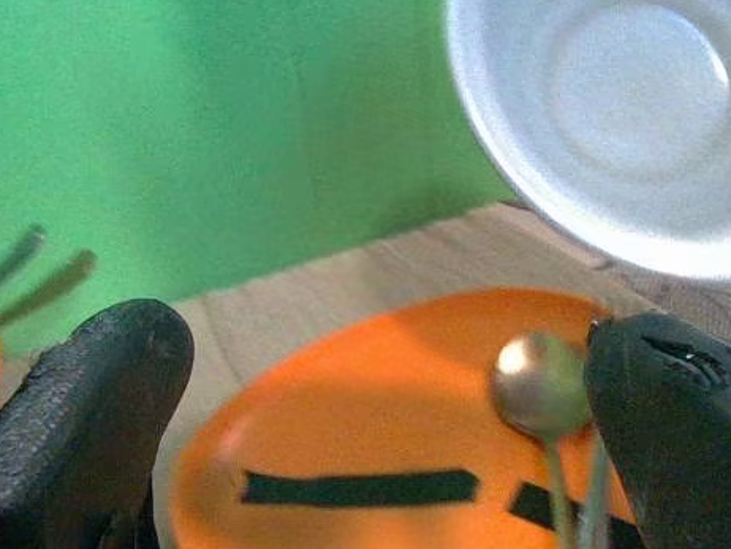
Is it the spot at (383, 152) or the spot at (689, 363) that's farther from the camera?
The spot at (383, 152)

Estimate, in the real 3D scene, the distance from the spot at (128, 3) to the spot at (383, 152). Report lengths in inches. No need to be exact.
7 inches

How far does the spot at (220, 225) sit from the spot at (380, 108) (inches)? No need to be exact.
5 inches

